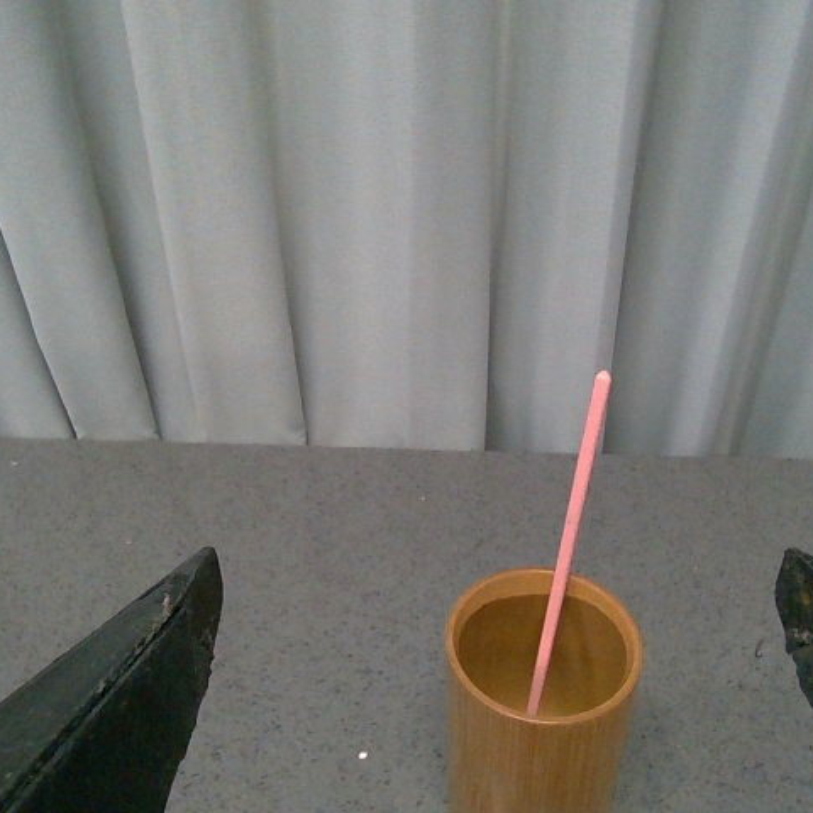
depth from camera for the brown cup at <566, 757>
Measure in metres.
~0.263m
